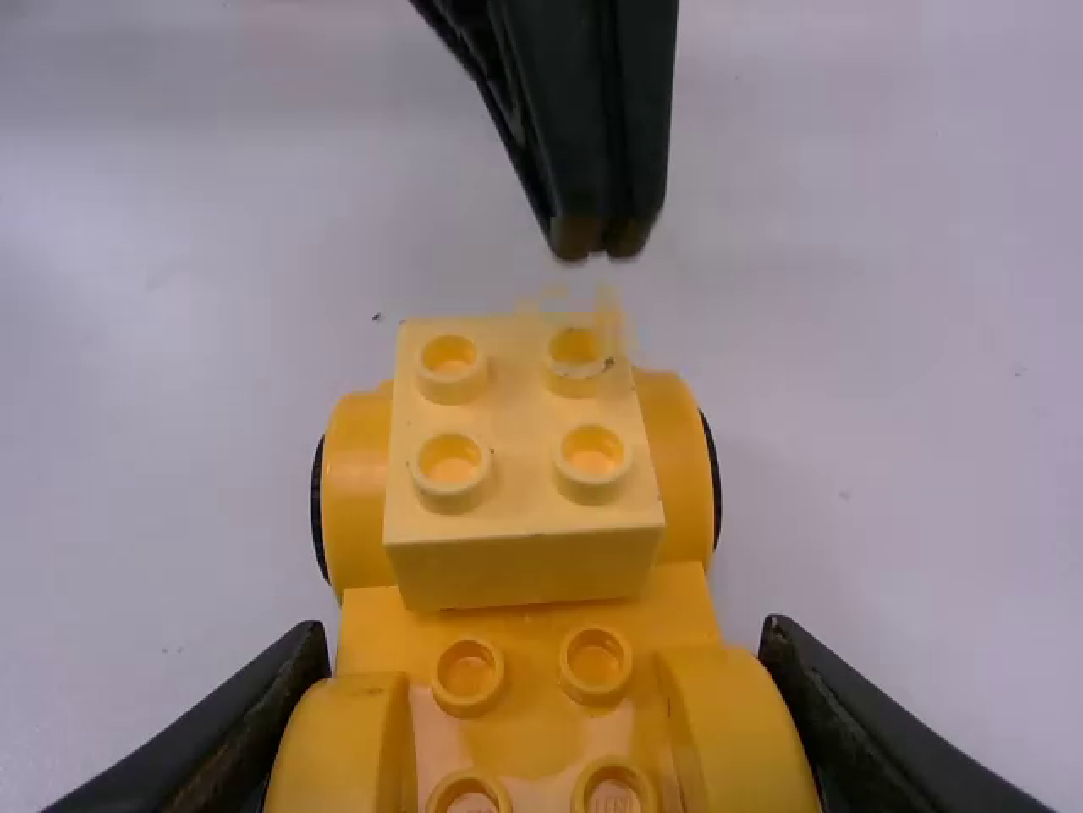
Prompt: Jaw opening for the light yellow block seen at (525, 500)?
[A] 5.0 in
[B] 2.5 in
[C] 0.6 in
[D] 1.2 in
Response: D

Prompt: Report the depth value at the light yellow block seen at (525, 500).
[A] 3.0 in
[B] 1.7 in
[C] 5.5 in
Response: A

